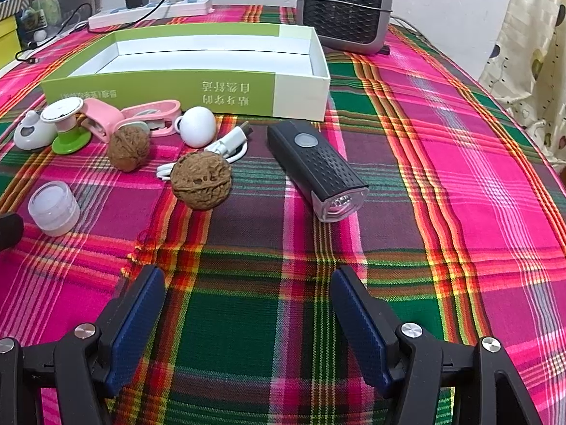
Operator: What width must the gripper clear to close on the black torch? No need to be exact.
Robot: 3 cm.
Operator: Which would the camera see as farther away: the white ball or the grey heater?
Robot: The grey heater.
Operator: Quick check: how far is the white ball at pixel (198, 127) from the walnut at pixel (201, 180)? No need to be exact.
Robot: 5 cm.
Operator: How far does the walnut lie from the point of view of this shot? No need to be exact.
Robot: 14 cm.
